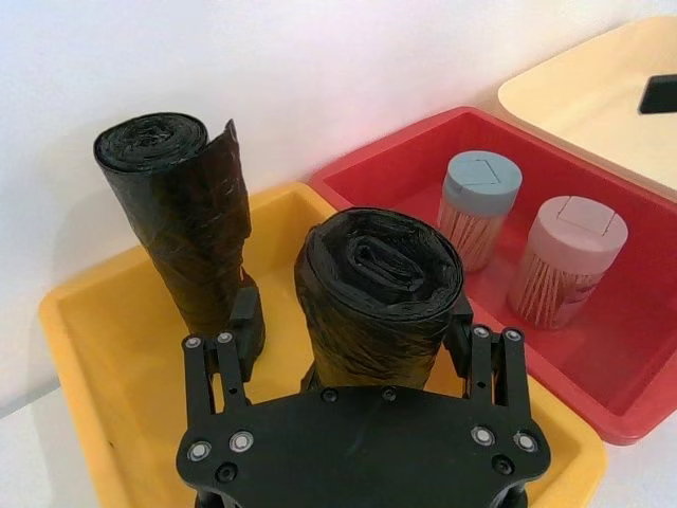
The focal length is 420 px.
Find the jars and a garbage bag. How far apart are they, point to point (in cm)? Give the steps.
Jars: at (575, 259), depth ~ 23.7 cm
Garbage bag: at (377, 275), depth ~ 13.1 cm
Gap in the image plane ~ 12.3 cm
Depth gap = 23.7 - 13.1 = 10.6 cm
Straight-line distance = sqrt(gap in the image plane**2 + depth gap**2) = sqrt(12.3**2 + 10.6**2) = 16.2 cm
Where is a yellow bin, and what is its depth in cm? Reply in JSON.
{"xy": [95, 350], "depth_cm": 25.0}
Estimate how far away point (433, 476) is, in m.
0.10
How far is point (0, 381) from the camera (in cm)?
24.1
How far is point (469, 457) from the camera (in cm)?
10.0
